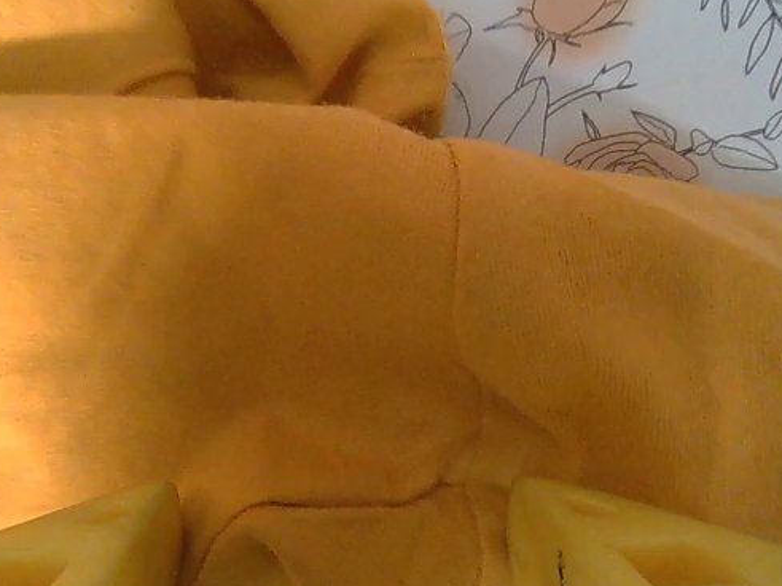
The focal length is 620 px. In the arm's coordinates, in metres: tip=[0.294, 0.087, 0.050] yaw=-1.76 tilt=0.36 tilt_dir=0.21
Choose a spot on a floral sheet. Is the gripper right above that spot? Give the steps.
Floral sheet: at (639, 32)
Where the gripper would land: (345, 508)
Offset right in the image ~ 0.051 m
Offset up in the image ~ 0.076 m
Image right, in the arm's axes = (cos(yaw), sin(yaw)) = (cos(-1.76), sin(-1.76)) = (-0.188, -0.982)
Image up, in the arm's axes = (-sin(yaw), cos(yaw)) = (0.982, -0.188)
Move = offset right * image right + offset up * image up = 0.051 * (-0.188, -0.982) + 0.076 * (0.982, -0.188) = (0.065, -0.064) m
Goal = tip + move = (0.294, 0.087) + (0.065, -0.064) = (0.359, 0.023) m
Distance to move = sqrt(0.065**2 + (-0.064)**2) = 0.091 m
Lined up (within 0.02 m)? 0.091 >= 0.02, so no
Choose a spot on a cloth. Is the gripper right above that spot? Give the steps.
Cloth: at (292, 304)
Where the gripper would land: (345, 508)
Offset right in the image ~ -0.007 m
Offset up in the image ~ 0.031 m
Image right, in the arm's axes = (cos(yaw), sin(yaw)) = (cos(-1.76), sin(-1.76)) = (-0.188, -0.982)
Image up, in the arm's axes = (-sin(yaw), cos(yaw)) = (0.982, -0.188)
Move = offset right * image right + offset up * image up = -0.007 * (-0.188, -0.982) + 0.031 * (0.982, -0.188) = (0.032, 0.001) m
Goal = tip + move = (0.294, 0.087) + (0.032, 0.001) = (0.326, 0.088) m
Distance to move = sqrt(0.032**2 + 0.001**2) = 0.032 m
Lined up (within 0.02 m)? 0.032 >= 0.02, so no
